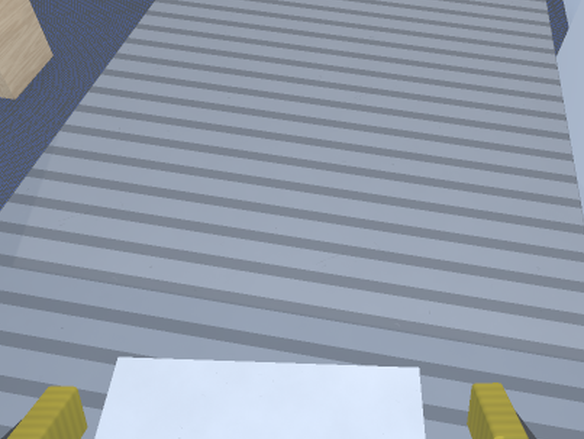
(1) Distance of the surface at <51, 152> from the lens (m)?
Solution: 0.681 m
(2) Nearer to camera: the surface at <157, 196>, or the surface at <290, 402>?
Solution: The surface at <290, 402>
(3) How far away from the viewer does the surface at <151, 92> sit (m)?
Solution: 0.762 m
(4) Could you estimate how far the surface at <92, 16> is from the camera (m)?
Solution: 2.529 m
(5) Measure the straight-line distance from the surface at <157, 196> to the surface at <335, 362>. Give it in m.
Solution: 0.300 m
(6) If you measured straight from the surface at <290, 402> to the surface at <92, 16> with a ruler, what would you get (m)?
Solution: 2.516 m
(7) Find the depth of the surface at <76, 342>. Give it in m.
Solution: 0.504 m
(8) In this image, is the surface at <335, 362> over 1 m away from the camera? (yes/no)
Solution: No
